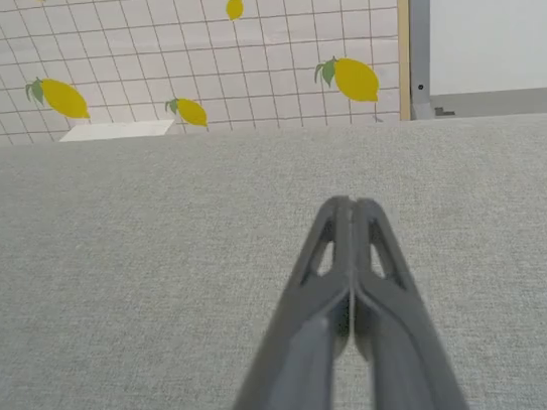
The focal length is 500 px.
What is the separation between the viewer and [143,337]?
0.887ft

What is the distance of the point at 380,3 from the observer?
836mm

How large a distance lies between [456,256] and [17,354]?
0.784 feet

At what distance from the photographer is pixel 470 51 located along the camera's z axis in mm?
1016

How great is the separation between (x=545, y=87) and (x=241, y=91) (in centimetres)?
67.5

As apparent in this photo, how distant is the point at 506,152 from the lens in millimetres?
366

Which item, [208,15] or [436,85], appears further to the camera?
[436,85]

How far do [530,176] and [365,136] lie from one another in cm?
14.0

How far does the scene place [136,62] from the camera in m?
0.982

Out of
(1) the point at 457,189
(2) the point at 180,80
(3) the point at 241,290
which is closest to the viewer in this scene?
(3) the point at 241,290

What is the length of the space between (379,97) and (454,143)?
0.579 meters

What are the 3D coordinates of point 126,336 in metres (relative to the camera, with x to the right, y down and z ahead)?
(-0.074, 0.067, 0.272)

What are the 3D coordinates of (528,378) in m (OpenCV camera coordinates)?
(0.112, 0.076, 0.212)

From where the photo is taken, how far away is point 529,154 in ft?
1.177

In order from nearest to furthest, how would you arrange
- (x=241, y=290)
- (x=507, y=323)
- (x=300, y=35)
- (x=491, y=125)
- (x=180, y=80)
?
(x=507, y=323) < (x=241, y=290) < (x=491, y=125) < (x=300, y=35) < (x=180, y=80)

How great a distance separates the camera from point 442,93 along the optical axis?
42.63 inches

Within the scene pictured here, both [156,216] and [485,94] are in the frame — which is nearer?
[156,216]

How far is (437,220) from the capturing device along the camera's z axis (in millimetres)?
307

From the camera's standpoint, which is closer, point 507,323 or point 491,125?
point 507,323

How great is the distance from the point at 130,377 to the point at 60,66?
91.0cm

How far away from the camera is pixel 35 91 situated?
41.62 inches

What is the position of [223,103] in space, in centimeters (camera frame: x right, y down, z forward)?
(-9.8, -20.4, 100.5)

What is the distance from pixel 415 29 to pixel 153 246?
82.2 cm
